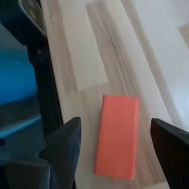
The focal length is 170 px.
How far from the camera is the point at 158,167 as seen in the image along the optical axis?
14.0cm

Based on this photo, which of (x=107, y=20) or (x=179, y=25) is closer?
(x=179, y=25)

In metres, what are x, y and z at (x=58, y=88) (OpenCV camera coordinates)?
(-0.038, -0.006, 0.182)

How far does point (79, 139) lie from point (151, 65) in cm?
11.1

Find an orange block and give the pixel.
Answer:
[117, 136]

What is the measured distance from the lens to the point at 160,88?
0.16m

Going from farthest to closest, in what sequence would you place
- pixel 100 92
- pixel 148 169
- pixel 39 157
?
pixel 100 92, pixel 148 169, pixel 39 157

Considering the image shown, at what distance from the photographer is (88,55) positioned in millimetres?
188

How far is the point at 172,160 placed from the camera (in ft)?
0.25

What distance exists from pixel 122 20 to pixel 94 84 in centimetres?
8.4

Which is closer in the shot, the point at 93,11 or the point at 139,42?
the point at 139,42

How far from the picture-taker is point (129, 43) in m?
0.18

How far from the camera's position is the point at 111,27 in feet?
0.64

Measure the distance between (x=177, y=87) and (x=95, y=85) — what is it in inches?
3.12

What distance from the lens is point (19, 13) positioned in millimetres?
157

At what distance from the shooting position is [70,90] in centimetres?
17.9

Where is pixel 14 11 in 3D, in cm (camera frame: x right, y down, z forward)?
(-7.2, -7.5, 15.6)

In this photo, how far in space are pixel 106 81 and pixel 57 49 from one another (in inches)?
2.86
